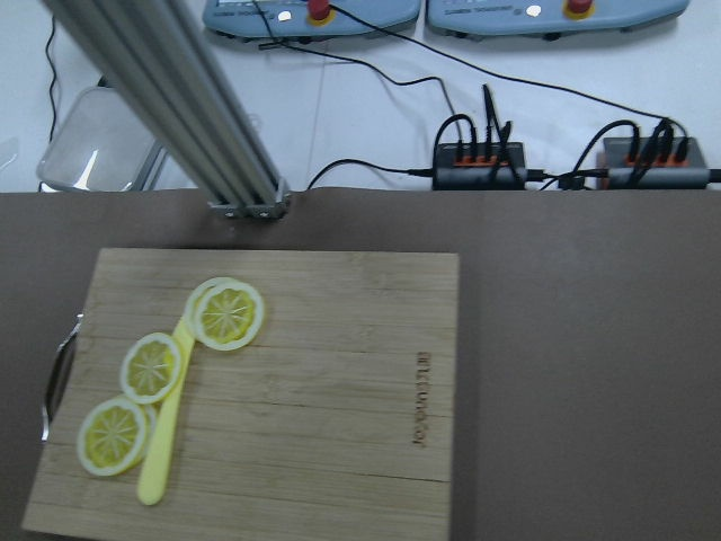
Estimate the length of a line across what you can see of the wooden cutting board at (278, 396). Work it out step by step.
Physical span ≈ 32.2 cm
Edges: (65, 394), (453, 399)
Span in pixels = √((453 - 65)² + (399 - 394)²) = 388 px
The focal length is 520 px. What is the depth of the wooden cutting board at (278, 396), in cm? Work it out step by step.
Distance = focal length · physical span / span in pixels = 520 · 32.2 / 388 = 43.2 cm
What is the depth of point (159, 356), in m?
0.429
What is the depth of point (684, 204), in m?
0.429
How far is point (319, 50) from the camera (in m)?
0.687
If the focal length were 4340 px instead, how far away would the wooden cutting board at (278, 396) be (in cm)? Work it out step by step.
Distance = focal length · physical span / span in pixels = 4340 · 32.2 / 388 = 360.2 cm
